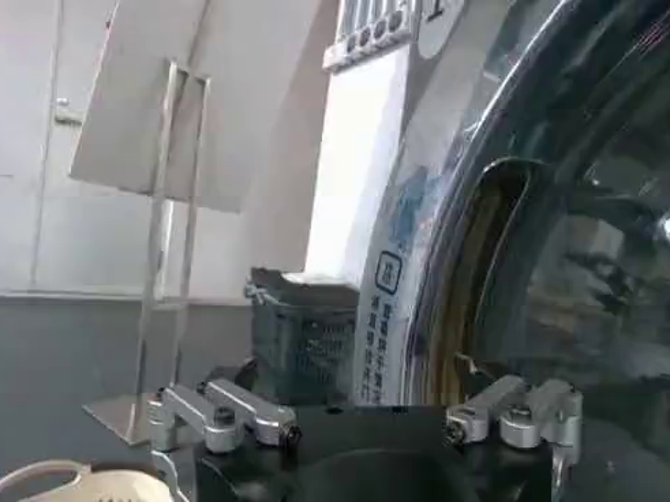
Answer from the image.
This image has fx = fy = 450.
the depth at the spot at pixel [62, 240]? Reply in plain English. About 2.93m.
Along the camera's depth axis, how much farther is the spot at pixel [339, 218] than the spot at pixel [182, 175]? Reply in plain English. 0.42m behind.
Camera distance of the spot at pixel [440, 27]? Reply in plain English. Approximately 0.32m.
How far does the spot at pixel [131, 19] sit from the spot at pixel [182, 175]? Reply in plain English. roughly 0.43m
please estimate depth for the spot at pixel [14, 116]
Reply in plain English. Maybe 2.81m.
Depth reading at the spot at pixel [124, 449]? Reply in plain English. About 1.16m.
